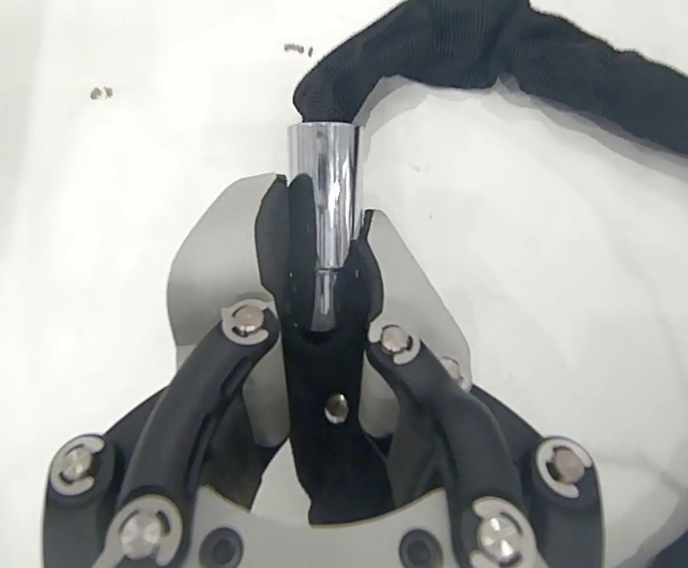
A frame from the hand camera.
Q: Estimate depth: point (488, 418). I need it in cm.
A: 8
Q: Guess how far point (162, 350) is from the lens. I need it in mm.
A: 151
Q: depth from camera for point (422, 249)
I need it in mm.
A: 152
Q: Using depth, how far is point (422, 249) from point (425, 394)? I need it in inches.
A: 3
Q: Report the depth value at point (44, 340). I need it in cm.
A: 15
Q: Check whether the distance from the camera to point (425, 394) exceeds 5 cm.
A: Yes.
